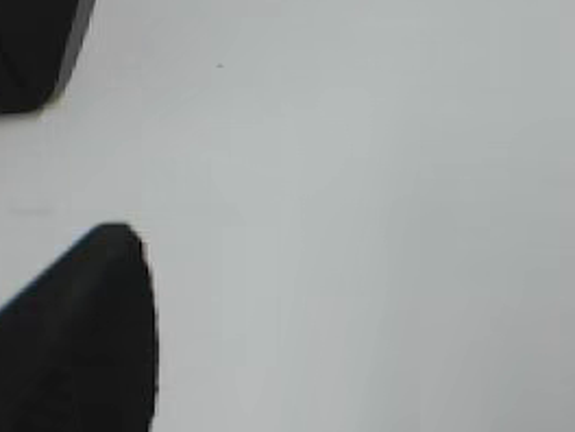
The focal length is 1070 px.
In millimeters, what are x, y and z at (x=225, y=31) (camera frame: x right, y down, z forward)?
(-23, -66, 384)

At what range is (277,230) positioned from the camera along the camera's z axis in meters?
0.344

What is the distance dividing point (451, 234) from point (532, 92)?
59 millimetres

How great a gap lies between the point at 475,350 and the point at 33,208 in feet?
0.496

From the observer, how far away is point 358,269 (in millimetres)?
333

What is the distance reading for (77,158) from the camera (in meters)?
0.370

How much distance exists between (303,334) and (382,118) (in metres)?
0.078

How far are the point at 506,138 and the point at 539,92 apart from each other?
0.021 m

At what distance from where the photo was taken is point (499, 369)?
0.311 m

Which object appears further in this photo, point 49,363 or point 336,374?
point 336,374

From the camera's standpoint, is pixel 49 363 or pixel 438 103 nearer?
pixel 49 363

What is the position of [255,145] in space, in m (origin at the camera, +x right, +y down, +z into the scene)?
(-0.011, -0.024, 0.360)

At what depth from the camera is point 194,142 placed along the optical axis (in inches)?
14.36

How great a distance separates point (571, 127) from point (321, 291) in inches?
3.83

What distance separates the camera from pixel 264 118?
0.364m

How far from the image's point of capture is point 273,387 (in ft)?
1.055

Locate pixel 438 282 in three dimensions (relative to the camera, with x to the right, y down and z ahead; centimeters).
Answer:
(4.6, 2.0, 32.6)

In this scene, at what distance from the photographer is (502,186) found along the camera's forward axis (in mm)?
337

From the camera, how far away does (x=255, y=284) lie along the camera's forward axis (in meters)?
0.337

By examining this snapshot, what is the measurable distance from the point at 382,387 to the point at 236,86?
0.390 ft
